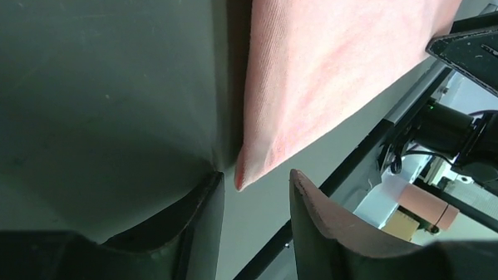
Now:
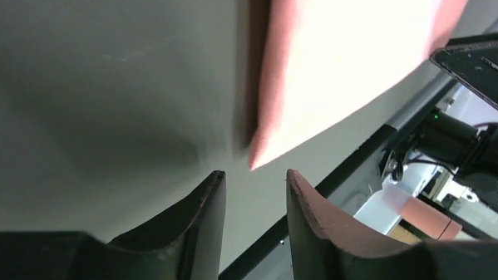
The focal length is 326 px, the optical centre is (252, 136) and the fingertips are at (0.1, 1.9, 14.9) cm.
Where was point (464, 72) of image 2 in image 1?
[464, 62]
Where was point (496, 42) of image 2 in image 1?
[497, 28]
